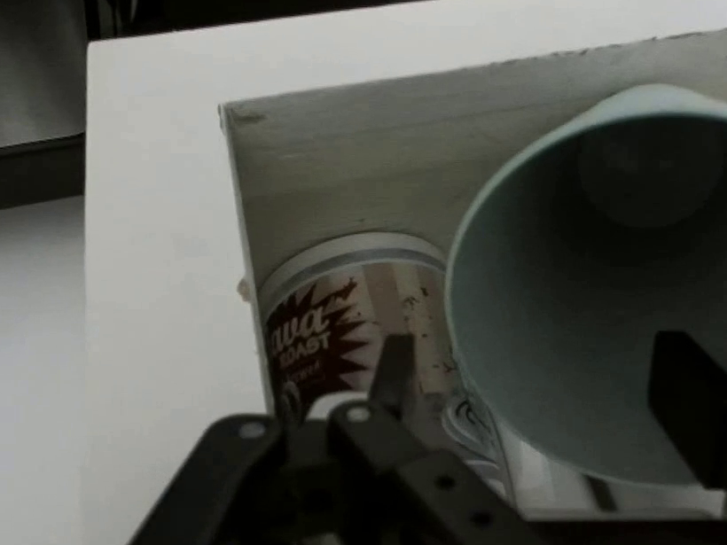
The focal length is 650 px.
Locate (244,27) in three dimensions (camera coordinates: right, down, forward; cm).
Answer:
(-3.9, -8.2, 22.4)

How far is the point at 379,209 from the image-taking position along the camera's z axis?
0.260 metres

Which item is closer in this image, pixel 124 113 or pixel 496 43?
pixel 124 113

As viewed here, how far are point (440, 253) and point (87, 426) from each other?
6.97 inches

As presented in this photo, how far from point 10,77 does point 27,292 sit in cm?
16.6

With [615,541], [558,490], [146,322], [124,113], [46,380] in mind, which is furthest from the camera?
[46,380]

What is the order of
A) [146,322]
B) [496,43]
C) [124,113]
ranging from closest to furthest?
[146,322], [124,113], [496,43]

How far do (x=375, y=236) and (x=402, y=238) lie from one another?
0.49 inches

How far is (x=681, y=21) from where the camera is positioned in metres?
0.228

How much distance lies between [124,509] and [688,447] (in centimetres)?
11.9

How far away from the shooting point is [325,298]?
10.00 inches

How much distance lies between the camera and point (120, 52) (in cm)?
21.7

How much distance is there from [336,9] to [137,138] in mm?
253

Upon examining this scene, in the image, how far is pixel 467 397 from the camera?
0.243 m

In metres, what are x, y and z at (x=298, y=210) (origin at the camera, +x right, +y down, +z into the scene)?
(-0.024, -0.023, 0.250)

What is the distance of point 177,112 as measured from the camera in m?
0.201

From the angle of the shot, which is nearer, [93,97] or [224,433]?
[224,433]

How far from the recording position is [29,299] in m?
0.546

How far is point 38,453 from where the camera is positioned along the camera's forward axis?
485 millimetres

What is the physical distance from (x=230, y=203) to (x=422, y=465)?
0.106 metres

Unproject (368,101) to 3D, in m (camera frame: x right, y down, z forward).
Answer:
(0.002, -0.056, 0.216)

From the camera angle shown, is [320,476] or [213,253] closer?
[320,476]

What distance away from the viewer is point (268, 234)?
0.258 m
